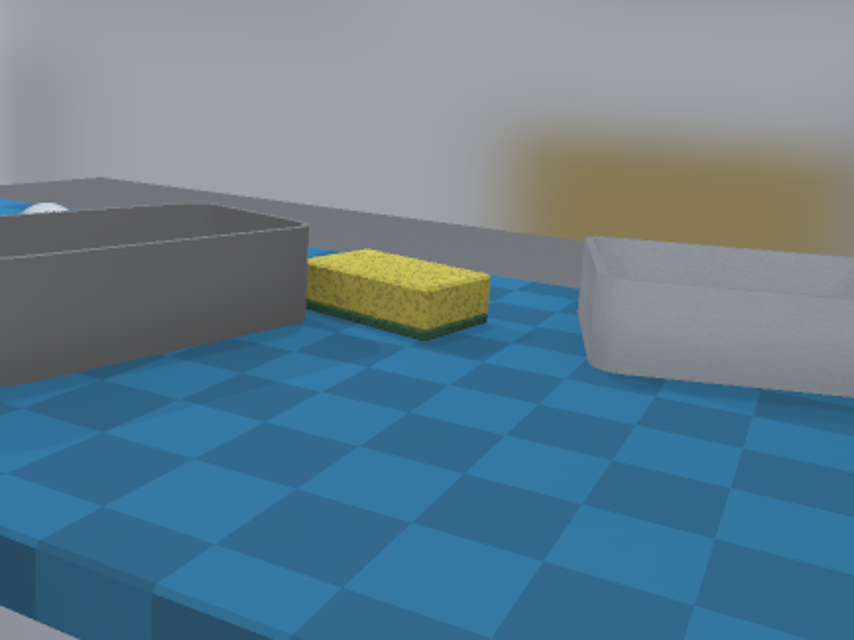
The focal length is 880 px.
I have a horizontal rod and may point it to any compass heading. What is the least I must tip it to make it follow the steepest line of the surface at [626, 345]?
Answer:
About 90 degrees
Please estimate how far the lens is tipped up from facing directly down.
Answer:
About 75 degrees
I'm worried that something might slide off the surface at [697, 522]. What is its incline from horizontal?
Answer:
About 0 degrees
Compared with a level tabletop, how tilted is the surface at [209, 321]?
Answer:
About 90 degrees
